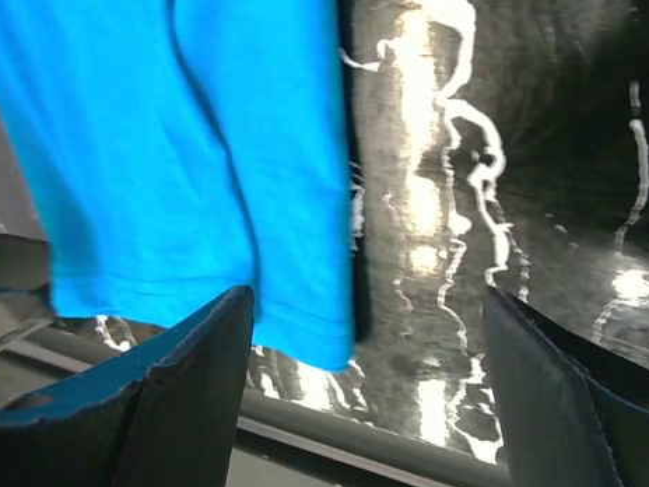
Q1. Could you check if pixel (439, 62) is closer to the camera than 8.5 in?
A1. yes

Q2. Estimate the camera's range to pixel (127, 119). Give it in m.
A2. 0.232 m

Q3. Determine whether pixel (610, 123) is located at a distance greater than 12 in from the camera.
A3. no

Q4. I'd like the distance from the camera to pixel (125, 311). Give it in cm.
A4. 28.6 cm

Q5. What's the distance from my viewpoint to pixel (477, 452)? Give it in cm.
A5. 21.6 cm

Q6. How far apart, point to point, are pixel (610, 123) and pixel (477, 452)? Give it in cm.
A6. 13.8 cm

